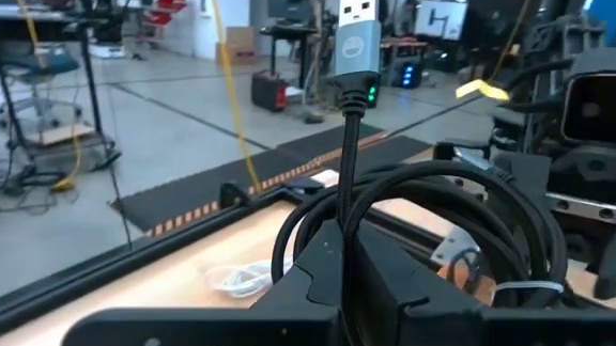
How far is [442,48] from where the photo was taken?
5.411 meters

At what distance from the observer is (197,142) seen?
10.216ft

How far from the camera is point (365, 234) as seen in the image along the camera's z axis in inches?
3.70

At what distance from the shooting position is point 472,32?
5191mm

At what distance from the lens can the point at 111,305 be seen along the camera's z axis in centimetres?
38.4

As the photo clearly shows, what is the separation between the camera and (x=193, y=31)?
235.30 inches

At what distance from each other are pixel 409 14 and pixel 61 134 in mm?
4886

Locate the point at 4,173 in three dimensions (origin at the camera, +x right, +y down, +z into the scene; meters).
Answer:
(-1.949, 0.004, 2.217)

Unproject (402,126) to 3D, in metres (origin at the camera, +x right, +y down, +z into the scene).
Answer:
(1.087, -0.533, 3.982)

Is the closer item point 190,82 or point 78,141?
point 78,141

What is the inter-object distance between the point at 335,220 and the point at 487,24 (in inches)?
238.27

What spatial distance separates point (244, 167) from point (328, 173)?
6.769ft

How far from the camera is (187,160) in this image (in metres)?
2.730

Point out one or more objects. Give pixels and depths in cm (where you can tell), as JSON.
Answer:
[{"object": "coiled black USB-C cable", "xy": [439, 192]}, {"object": "grey metal USB plug", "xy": [356, 45], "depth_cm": 11.3}]

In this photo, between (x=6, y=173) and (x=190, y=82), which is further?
(x=190, y=82)

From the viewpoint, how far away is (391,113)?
4.451 meters

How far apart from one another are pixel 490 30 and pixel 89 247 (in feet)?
18.562

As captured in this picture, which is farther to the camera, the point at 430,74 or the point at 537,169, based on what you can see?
the point at 430,74
